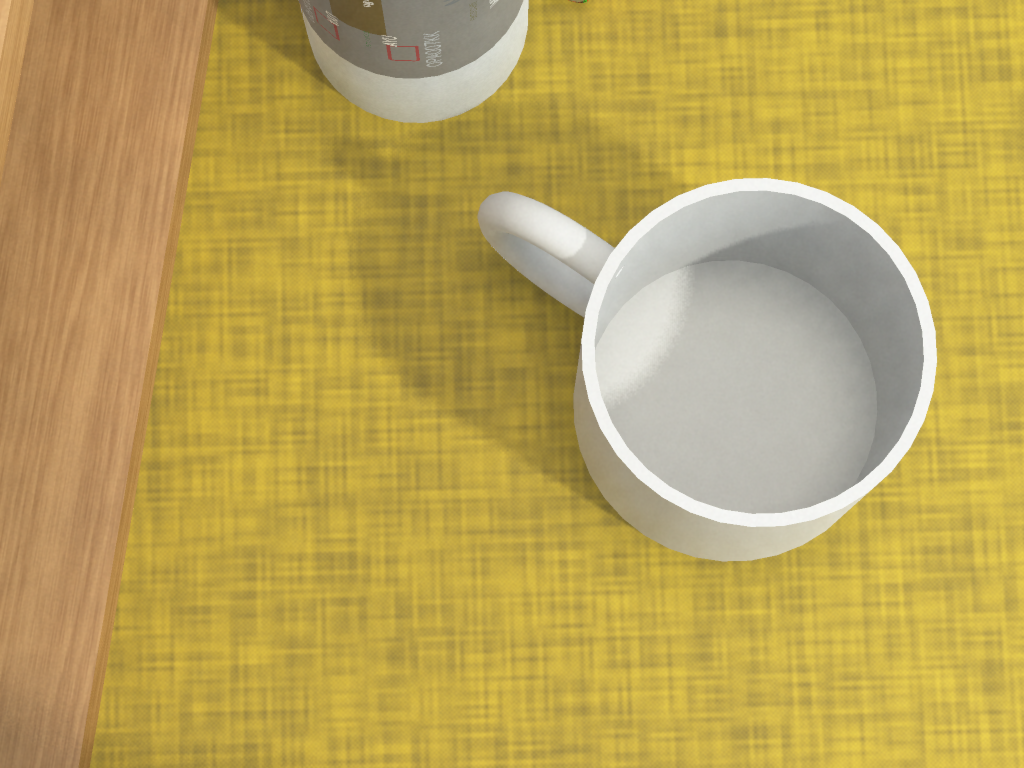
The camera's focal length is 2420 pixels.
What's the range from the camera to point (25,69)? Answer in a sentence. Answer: Its depth is about 25 inches.
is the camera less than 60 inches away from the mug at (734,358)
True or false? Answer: True
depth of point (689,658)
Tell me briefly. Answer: About 25 inches from the camera.
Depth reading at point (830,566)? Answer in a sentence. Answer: The depth is 25 inches.
